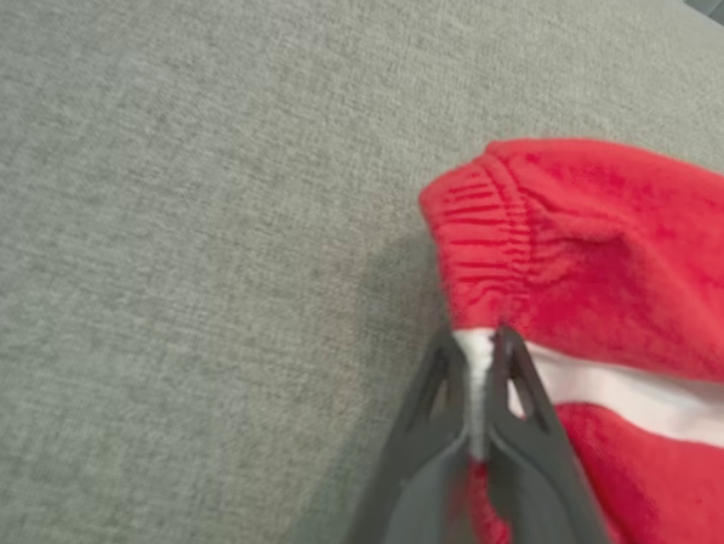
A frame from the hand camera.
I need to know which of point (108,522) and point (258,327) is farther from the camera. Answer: point (258,327)
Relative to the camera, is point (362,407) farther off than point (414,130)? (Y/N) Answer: N
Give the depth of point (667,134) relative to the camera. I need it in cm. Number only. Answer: 19.0
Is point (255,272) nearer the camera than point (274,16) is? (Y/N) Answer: Y
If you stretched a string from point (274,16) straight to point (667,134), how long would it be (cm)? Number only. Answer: 12.9
